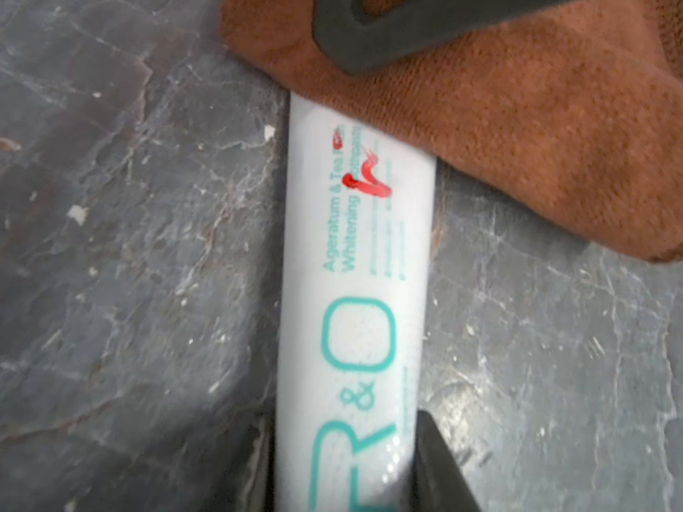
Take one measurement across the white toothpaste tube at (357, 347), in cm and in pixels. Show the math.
Actual size ≈ 3.1 cm
Edges: (279, 344), (421, 350)
Size in pixels = √((421 − 279)² + (350 − 344)²) = 142 px
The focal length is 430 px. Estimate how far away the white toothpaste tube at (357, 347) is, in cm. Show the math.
Distance = focal length × actual size / size in pixels = 430 × 3.1 / 142 = 9.4 cm
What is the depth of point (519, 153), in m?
0.107
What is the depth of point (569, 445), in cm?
11.3
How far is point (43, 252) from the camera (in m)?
0.099
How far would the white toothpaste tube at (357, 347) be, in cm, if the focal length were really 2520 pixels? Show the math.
Distance = focal length × actual size / size in pixels = 2520 × 3.1 / 142 = 55.0 cm
